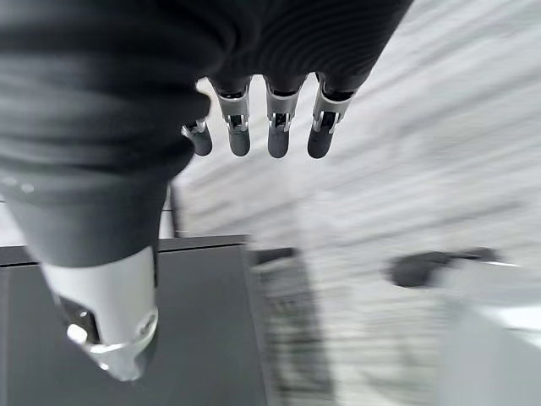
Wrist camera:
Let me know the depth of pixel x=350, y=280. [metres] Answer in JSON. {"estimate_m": 0.664}
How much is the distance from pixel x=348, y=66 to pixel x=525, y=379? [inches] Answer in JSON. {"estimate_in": 10.6}
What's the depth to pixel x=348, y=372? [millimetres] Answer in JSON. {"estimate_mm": 655}
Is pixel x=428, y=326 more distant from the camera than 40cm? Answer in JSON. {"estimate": true}
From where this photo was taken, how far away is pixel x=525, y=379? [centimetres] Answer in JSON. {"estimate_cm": 19.6}
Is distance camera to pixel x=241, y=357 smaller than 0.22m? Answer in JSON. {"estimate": false}
